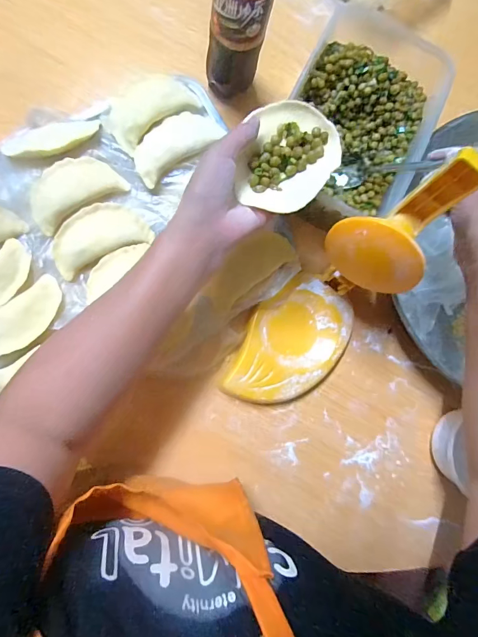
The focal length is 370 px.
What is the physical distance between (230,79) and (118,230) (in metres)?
0.236

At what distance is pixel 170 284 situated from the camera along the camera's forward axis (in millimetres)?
306

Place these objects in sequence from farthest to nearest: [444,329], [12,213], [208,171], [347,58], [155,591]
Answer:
1. [444,329]
2. [347,58]
3. [12,213]
4. [208,171]
5. [155,591]

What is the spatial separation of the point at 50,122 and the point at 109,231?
152 millimetres

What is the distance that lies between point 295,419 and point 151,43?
51.1cm

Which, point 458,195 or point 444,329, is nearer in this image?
point 458,195

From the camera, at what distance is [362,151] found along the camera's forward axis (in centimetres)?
46.3

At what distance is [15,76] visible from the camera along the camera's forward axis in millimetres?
421

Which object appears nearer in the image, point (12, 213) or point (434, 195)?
point (434, 195)

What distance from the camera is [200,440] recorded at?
1.407 ft

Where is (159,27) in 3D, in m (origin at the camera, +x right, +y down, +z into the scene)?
(-0.103, -0.375, 0.472)

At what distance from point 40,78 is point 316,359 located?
47.2cm

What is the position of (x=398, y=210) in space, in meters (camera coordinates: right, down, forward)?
(0.151, -0.102, 0.354)

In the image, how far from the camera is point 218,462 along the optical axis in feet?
1.402

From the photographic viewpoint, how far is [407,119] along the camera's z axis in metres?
0.444

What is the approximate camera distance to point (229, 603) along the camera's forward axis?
22.5 cm

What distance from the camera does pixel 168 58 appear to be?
1.557ft

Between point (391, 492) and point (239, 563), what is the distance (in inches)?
11.45

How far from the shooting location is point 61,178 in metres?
0.387

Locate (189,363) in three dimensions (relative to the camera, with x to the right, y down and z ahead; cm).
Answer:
(-5.5, 5.0, 40.8)

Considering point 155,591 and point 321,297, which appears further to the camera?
point 321,297

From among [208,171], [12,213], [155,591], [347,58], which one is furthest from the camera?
[347,58]

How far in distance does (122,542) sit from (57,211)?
12.67 inches
